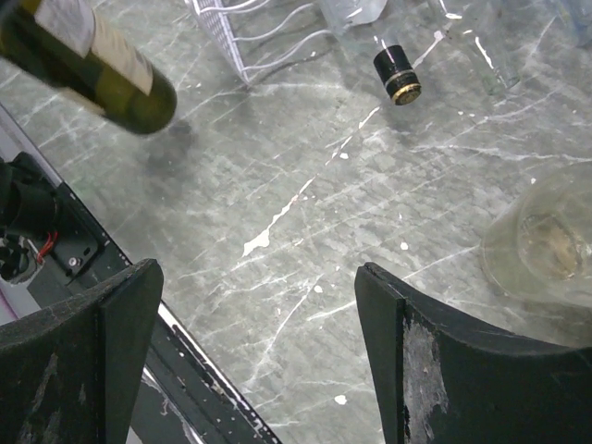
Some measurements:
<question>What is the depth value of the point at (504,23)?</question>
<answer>0.414m.</answer>
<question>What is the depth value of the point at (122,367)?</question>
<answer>0.110m.</answer>
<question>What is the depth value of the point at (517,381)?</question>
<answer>0.052m.</answer>
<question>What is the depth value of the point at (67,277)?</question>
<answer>0.477m.</answer>
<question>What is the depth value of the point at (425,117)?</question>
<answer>0.417m.</answer>
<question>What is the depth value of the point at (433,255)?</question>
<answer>0.392m.</answer>
